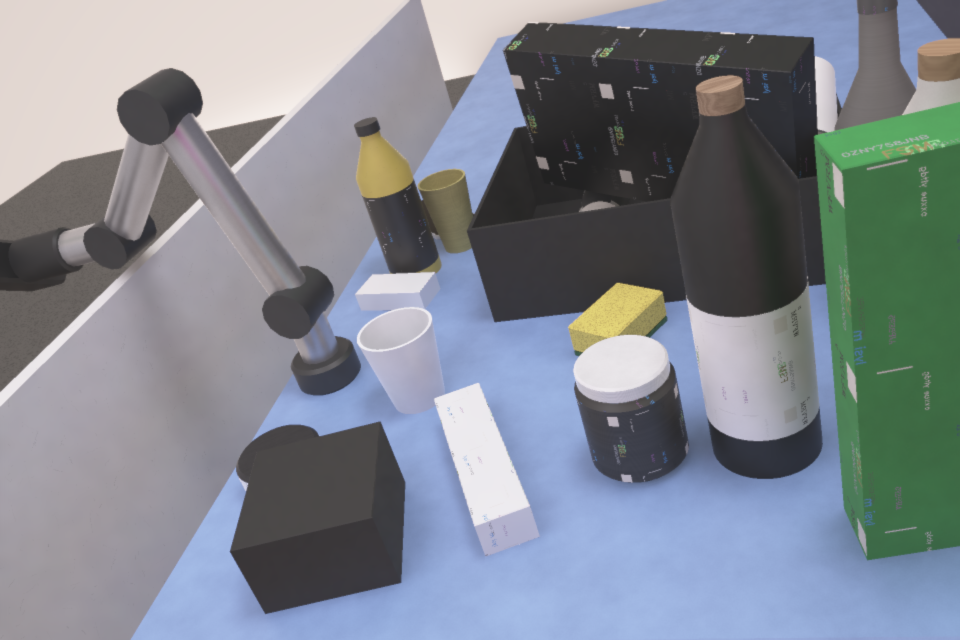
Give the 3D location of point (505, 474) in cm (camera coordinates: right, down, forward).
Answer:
(2.1, 12.8, 74.1)

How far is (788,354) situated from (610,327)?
25.4 centimetres

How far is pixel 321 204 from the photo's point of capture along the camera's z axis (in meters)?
1.535

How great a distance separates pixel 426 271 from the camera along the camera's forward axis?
1160 mm

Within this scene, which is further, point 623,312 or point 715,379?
point 623,312

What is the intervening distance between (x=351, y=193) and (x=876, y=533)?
122.9 centimetres

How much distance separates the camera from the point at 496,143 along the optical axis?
1535 millimetres

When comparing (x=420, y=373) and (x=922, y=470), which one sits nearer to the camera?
(x=922, y=470)

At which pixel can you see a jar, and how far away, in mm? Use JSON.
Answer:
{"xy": [631, 408], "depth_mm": 697}

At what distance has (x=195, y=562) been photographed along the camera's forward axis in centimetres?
80.7

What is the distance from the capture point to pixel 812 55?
83.1 centimetres

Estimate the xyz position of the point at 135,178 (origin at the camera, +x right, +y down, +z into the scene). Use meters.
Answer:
(-0.360, -0.148, 0.932)

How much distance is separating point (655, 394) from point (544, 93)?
43.1 centimetres

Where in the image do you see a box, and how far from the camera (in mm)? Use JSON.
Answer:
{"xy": [322, 519], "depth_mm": 693}

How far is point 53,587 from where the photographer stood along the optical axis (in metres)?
0.884

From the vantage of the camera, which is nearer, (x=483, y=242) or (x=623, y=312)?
(x=623, y=312)

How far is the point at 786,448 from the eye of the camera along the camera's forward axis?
69.1 centimetres

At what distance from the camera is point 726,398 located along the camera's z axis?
68.1 centimetres

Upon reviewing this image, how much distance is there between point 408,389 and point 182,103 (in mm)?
354
